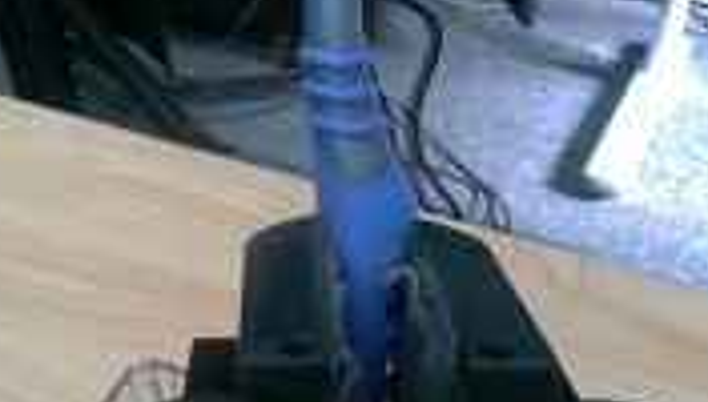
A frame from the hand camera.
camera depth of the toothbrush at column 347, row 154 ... 9.4 centimeters
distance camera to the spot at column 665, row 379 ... 35.8 centimeters
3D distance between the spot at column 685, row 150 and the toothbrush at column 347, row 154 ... 153.0 centimeters
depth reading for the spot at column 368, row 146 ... 9.4 centimeters
